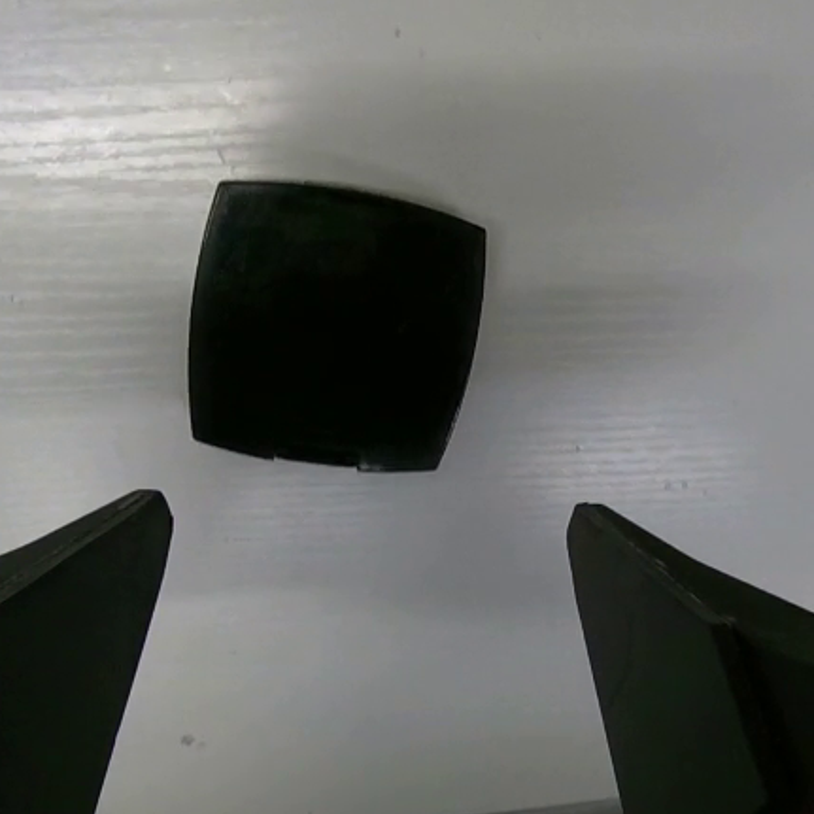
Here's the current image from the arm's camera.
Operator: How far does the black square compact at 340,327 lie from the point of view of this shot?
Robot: 17.3 cm
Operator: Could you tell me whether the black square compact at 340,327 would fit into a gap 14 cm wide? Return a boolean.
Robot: true
